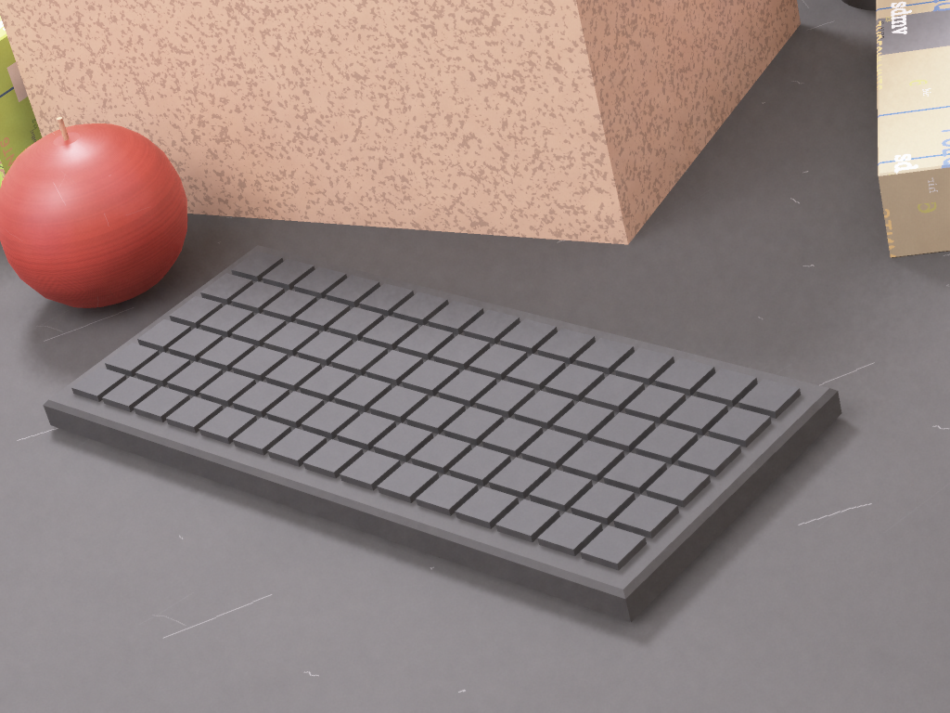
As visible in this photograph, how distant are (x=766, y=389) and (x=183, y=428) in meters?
0.23

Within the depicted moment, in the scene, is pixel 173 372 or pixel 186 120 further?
pixel 186 120

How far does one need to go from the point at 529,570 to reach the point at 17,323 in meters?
0.35

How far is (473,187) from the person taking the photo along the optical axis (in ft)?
3.55

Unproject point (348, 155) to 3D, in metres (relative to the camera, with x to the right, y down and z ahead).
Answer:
(-0.055, -0.088, 1.104)

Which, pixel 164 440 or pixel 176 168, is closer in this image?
pixel 164 440

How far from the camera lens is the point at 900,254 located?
1.00 meters

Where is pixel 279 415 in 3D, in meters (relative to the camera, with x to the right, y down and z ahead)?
(-0.075, 0.023, 0.973)

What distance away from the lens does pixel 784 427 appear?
89.8 centimetres

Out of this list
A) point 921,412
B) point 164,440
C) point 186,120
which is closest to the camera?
point 921,412

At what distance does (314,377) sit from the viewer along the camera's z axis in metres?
0.99

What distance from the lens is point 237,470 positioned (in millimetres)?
956

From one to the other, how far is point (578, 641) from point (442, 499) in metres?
0.09

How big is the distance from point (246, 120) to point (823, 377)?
312 millimetres

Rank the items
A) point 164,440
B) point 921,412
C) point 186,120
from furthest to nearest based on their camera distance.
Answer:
point 186,120
point 164,440
point 921,412

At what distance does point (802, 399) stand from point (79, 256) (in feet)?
1.08

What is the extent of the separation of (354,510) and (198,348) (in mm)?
144

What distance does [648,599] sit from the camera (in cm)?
84.9

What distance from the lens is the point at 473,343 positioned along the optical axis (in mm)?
987

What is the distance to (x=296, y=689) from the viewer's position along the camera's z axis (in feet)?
2.81

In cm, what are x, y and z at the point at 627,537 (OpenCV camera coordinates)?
(5.2, 6.2, 85.8)

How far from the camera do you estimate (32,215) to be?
106.8 cm

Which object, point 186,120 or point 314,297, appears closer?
point 314,297
